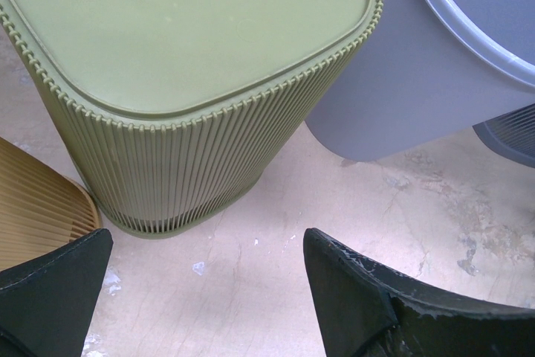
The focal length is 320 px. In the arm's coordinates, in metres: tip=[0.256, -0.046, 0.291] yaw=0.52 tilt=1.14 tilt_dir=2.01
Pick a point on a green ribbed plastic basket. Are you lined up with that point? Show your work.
Green ribbed plastic basket: at (183, 83)
Where the gripper would land if lowered vertically: (174, 262)
Error right in the image ≈ -0.015 m (measured parallel to the ground, though from here the point appears right of the landing spot)
Error up in the image ≈ 0.064 m
Image right, in the arm's axes = (cos(yaw), sin(yaw)) = (cos(0.52), sin(0.52)) = (0.868, 0.497)
Image up, in the arm's axes = (-sin(yaw), cos(yaw)) = (-0.497, 0.868)
Move = error right × image right + error up × image up = -0.015 × (0.868, 0.497) + 0.064 × (-0.497, 0.868) = (-0.045, 0.048) m
New position = tip + move = (0.256, -0.046) + (-0.045, 0.048) = (0.211, 0.002) m
Length of the move = √((-0.045)² + 0.048²) = 0.066 m
Lined up (within 0.02 m)? 0.066 ≥ 0.02, so no
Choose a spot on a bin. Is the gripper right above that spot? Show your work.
Bin: at (439, 74)
Where the gripper would land if lowered vertically: (174, 262)
Error right in the image ≈ 0.209 m
Error up in the image ≈ 0.151 m
Image right, in the arm's axes = (cos(yaw), sin(yaw)) = (cos(0.52), sin(0.52)) = (0.868, 0.497)
Image up, in the arm's axes = (-sin(yaw), cos(yaw)) = (-0.497, 0.868)
Move = error right × image right + error up × image up = 0.209 × (0.868, 0.497) + 0.151 × (-0.497, 0.868) = (0.106, 0.235) m
New position = tip + move = (0.256, -0.046) + (0.106, 0.235) = (0.362, 0.189) m
Length of the move = √(0.106² + 0.235²) = 0.258 m
Lined up (within 0.02 m)? 0.258 ≥ 0.02, so no
